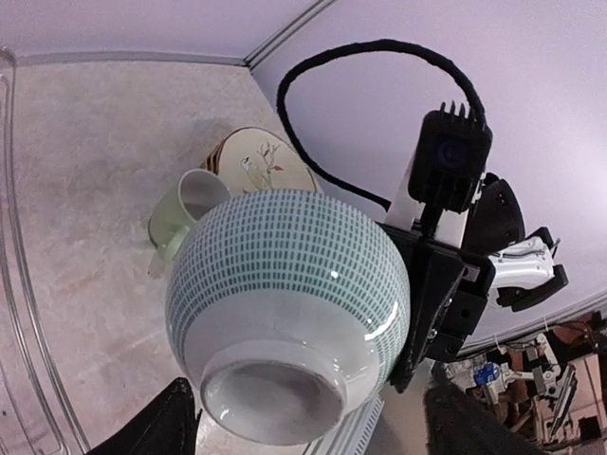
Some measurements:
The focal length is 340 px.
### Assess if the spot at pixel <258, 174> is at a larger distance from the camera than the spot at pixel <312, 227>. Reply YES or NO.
YES

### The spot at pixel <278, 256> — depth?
Estimated at 0.095 m.

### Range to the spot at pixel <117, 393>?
Looks like 0.288 m.

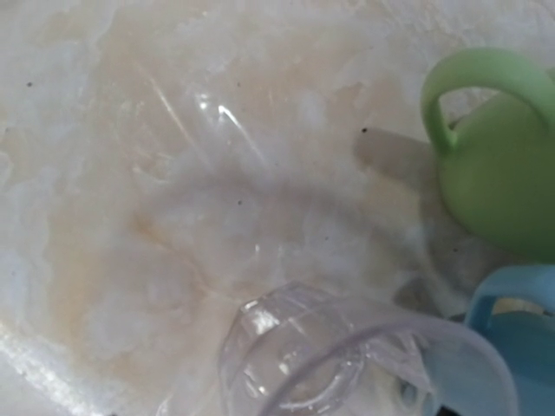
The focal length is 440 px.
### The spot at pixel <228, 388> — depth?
Estimated at 0.182 m.

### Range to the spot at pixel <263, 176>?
Looks like 0.183 m.

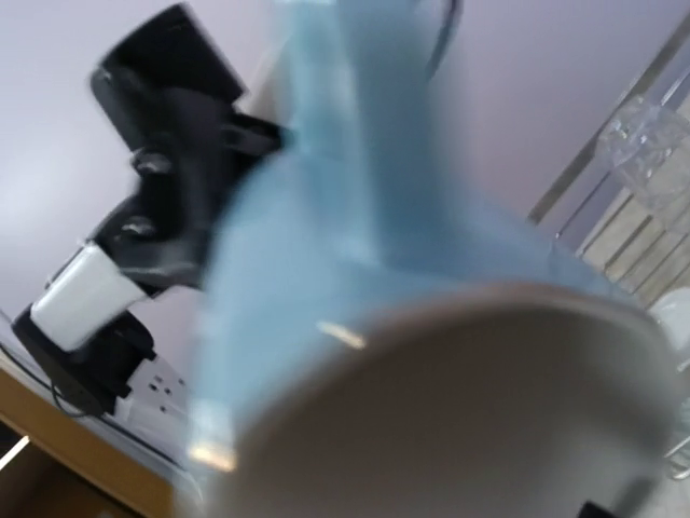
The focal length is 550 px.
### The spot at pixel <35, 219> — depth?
Estimated at 0.761 m.

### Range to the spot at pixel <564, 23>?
Looks like 0.601 m.

